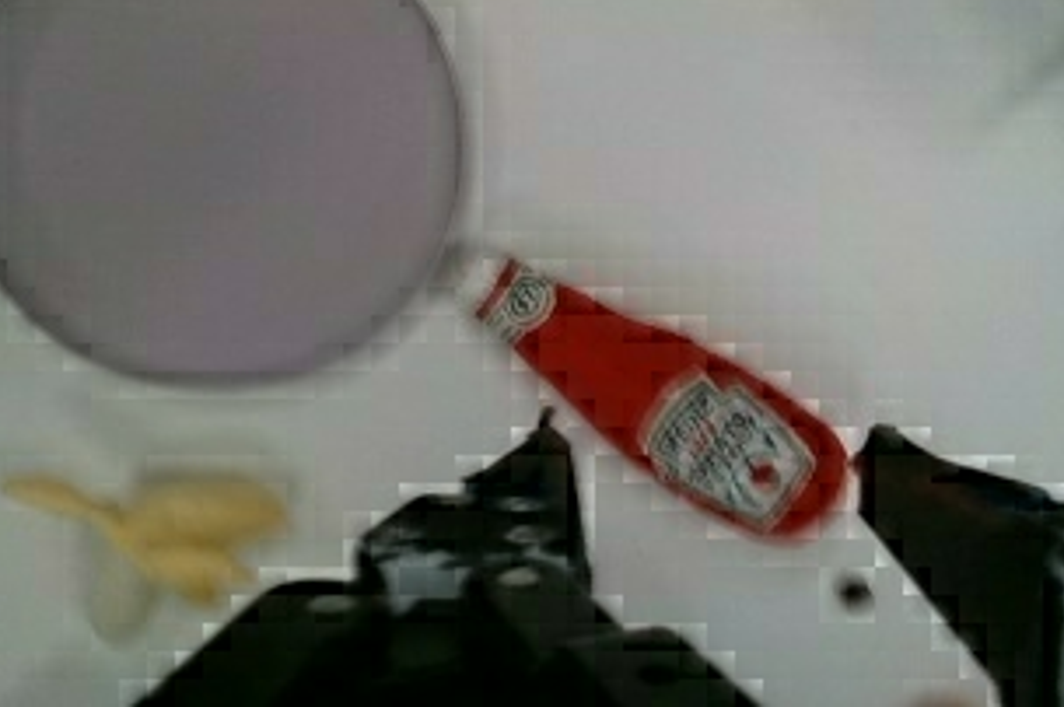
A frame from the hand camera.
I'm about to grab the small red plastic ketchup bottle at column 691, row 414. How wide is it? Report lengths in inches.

2.4 inches

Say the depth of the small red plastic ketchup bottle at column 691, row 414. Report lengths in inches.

19.9 inches

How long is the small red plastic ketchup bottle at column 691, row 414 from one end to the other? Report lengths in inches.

8.0 inches

